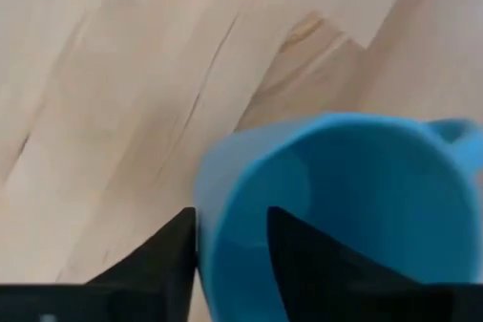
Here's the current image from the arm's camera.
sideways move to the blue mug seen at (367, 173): right: 6 centimeters
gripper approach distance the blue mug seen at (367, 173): 2 centimeters
